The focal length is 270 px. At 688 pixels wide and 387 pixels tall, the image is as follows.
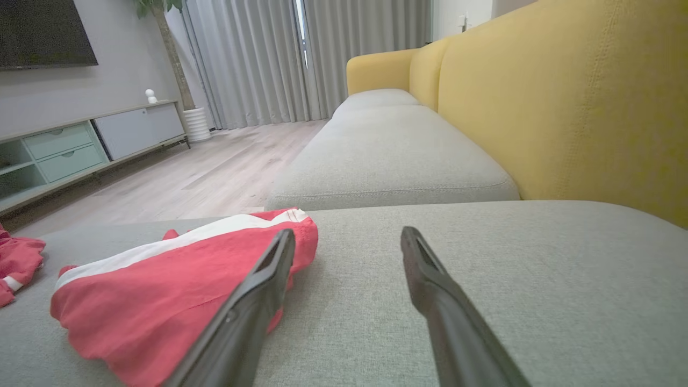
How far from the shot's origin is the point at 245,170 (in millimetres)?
1893

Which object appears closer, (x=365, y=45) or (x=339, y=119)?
(x=339, y=119)

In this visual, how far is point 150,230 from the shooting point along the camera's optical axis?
421 mm

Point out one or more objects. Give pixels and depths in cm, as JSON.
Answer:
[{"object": "yellow backrest", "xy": [564, 97], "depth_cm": 43.8}, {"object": "low cabinet", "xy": [80, 145], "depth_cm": 173.2}]

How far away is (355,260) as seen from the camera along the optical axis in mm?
279

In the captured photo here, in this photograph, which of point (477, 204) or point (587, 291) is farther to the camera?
point (477, 204)

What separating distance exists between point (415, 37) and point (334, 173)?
314.6 cm

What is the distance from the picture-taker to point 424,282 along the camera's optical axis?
0.082 m

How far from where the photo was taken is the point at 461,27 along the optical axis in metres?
1.862

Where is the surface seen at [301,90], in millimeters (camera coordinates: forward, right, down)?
(3366, -552, -1592)

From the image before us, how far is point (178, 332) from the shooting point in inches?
6.71

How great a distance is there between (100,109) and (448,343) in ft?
10.207

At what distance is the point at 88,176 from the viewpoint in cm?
206.4

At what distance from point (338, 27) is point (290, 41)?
1.954 feet

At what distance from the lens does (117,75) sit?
7.618ft

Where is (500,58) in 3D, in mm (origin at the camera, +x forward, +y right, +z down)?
(665, 398, -401)

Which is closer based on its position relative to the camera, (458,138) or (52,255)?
(52,255)

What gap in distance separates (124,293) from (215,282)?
67mm
